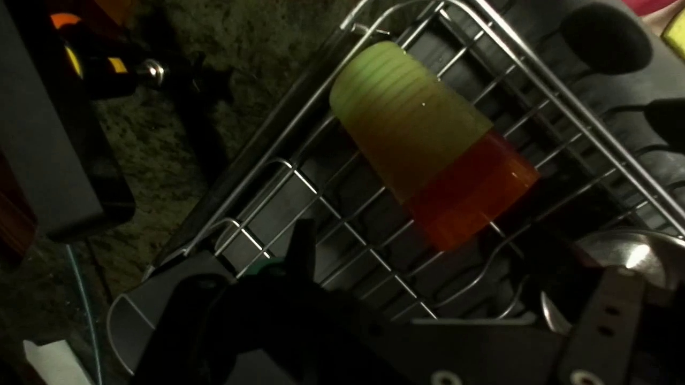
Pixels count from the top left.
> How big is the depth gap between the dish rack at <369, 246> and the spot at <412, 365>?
26.6cm
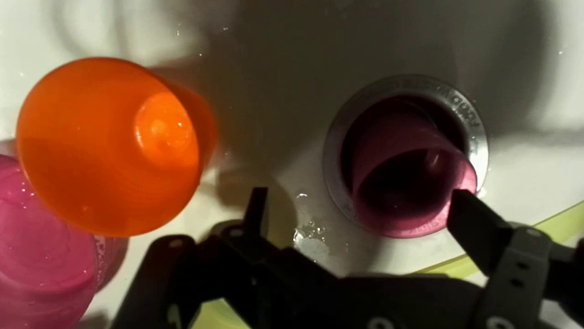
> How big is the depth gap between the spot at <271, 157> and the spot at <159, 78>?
9.3cm
